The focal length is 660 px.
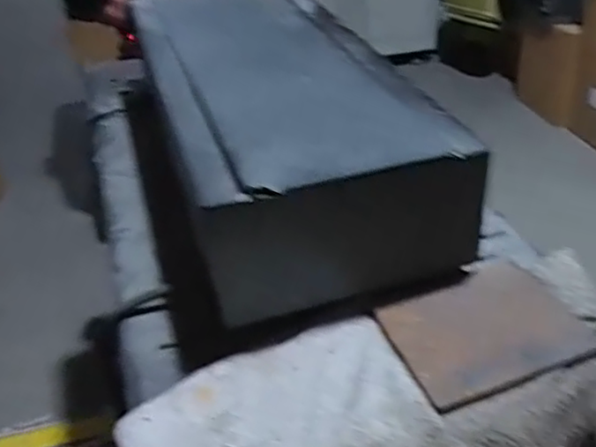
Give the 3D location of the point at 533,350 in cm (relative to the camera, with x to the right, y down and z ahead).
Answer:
(24.8, 13.4, 67.3)

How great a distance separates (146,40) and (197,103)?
0.34m

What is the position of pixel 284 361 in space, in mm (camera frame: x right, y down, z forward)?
(-14, 151, 728)

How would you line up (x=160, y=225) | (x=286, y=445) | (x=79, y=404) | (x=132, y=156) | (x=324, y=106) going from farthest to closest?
1. (x=79, y=404)
2. (x=132, y=156)
3. (x=160, y=225)
4. (x=324, y=106)
5. (x=286, y=445)

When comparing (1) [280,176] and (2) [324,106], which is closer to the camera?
(1) [280,176]

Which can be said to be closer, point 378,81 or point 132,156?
point 378,81

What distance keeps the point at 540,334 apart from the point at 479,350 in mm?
74

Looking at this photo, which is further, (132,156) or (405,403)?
(132,156)

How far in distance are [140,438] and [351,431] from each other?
0.20 m

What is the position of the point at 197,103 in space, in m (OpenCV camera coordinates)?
(-0.126, -0.153, 0.872)

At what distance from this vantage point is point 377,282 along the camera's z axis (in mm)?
799

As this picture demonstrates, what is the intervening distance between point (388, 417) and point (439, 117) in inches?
14.71

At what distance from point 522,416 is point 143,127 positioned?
0.81 metres

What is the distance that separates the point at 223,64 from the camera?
989 millimetres

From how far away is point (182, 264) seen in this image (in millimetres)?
824

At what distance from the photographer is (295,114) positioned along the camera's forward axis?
832mm

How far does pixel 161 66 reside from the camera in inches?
40.65

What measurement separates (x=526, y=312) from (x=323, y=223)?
0.853ft

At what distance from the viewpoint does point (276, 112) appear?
0.84m

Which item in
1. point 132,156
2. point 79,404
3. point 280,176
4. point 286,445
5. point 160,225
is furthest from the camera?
point 79,404

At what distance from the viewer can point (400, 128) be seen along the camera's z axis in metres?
0.79

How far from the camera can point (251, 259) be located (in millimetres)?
720

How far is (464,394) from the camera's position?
2.129ft
